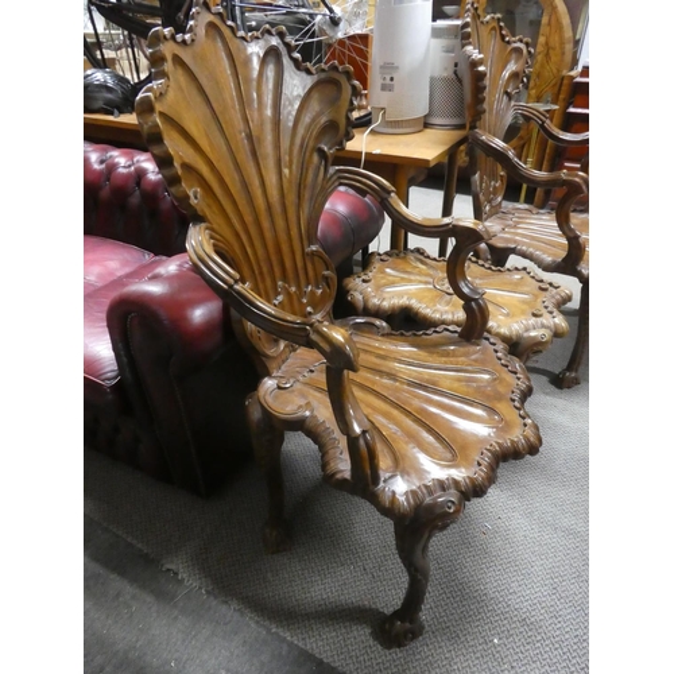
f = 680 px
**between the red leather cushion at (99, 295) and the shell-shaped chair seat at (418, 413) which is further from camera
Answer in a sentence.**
I think the red leather cushion.

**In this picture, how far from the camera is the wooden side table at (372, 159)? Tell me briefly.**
About 2.03 meters.

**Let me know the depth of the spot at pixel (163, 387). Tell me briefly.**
Maybe 1.57 meters.

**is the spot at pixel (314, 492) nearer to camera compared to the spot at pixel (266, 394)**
no

